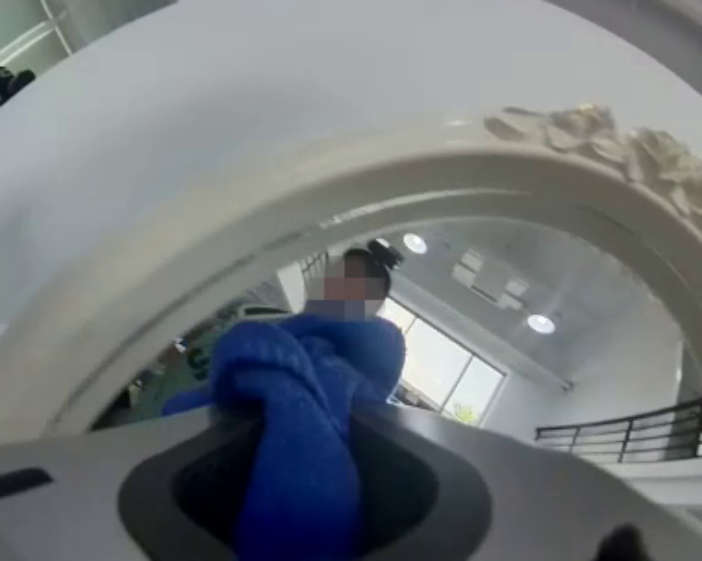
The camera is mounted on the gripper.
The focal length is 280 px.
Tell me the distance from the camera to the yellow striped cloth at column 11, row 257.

I don't see a yellow striped cloth.

How far from the camera would you say the cloth at column 297, row 434 is?

It's roughly 3.1 inches from the lens.

Let me know whether the surface at column 530, row 123 is farther from the camera than 5 inches. Answer yes or no.

Yes.

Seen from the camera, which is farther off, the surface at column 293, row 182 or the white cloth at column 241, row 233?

The camera can't see the white cloth from here.

